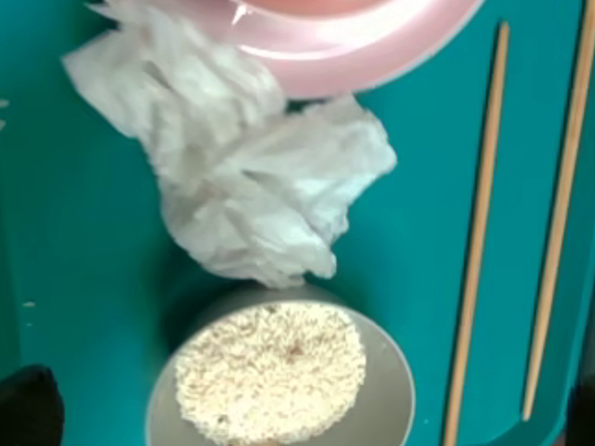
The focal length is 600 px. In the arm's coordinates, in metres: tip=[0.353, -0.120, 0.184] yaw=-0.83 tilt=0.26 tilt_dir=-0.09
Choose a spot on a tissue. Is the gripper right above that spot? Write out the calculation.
Tissue: at (265, 169)
Where the gripper would land: (242, 173)
Gap right in the picture ≈ 0.008 m
Gap up in the picture ≈ 0.002 m
Picture right, in the arm's axes = (cos(yaw), sin(yaw)) = (cos(-0.83), sin(-0.83)) = (0.675, -0.738)
Picture up, in the arm's axes = (-sin(yaw), cos(yaw)) = (0.738, 0.675)
Move = gap right × picture right + gap up × picture up = 0.008 × (0.675, -0.738) + 0.002 × (0.738, 0.675) = (0.007, -0.005) m
Goal = tip + move = (0.353, -0.120) + (0.007, -0.005) = (0.360, -0.125) m
Length of the move = √(0.007² + (-0.005)²) = 0.009 m
Lined up (within 0.02 m)? 0.009 < 0.02, so yes
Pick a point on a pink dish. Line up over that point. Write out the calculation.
Pink dish: at (329, 56)
Where the gripper would land: (242, 173)
Gap right in the picture ≈ 0.041 m
Gap up in the picture ≈ 0.041 m
Picture right, in the arm's axes = (cos(yaw), sin(yaw)) = (cos(-0.83), sin(-0.83)) = (0.675, -0.738)
Picture up, in the arm's axes = (-sin(yaw), cos(yaw)) = (0.738, 0.675)
Move = gap right × picture right + gap up × picture up = 0.041 × (0.675, -0.738) + 0.041 × (0.738, 0.675) = (0.058, -0.003) m
Goal = tip + move = (0.353, -0.120) + (0.058, -0.003) = (0.411, -0.123) m
Length of the move = √(0.058² + (-0.003)²) = 0.058 m
Lined up already (within 0.02 m)? 0.058 ≥ 0.02, so no
